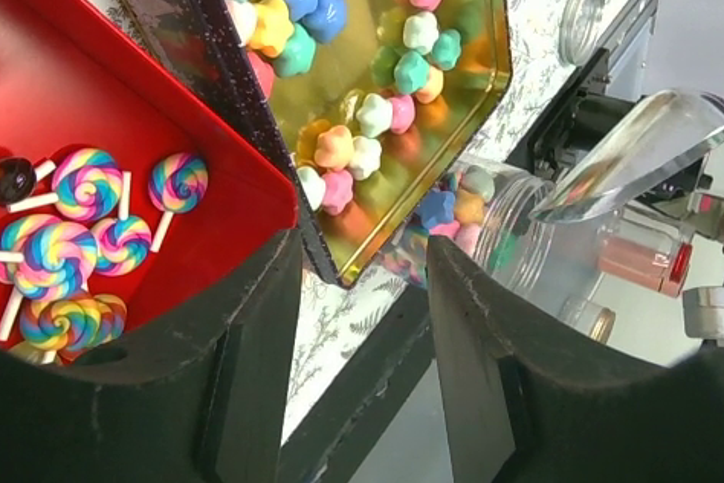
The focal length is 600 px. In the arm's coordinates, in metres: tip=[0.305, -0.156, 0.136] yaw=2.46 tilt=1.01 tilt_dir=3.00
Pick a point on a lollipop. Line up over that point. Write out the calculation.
Lollipop: pixel (86, 182)
Where the gripper would land: (99, 141)
Offset right in the image ≈ -0.010 m
Offset up in the image ≈ -0.010 m
Image right, in the arm's axes = (cos(yaw), sin(yaw)) = (cos(2.46), sin(2.46)) = (-0.777, 0.630)
Image up, in the arm's axes = (-sin(yaw), cos(yaw)) = (-0.630, -0.777)
Move = offset right * image right + offset up * image up = -0.010 * (-0.777, 0.630) + (-0.010) * (-0.630, -0.777) = (0.014, 0.001) m
New position = tip + move = (0.305, -0.156) + (0.014, 0.001) = (0.319, -0.155) m
Length of the move = sqrt(0.014^2 + 0.001^2) = 0.014 m
Already lined up (within 0.02 m)? 0.014 < 0.02, so yes
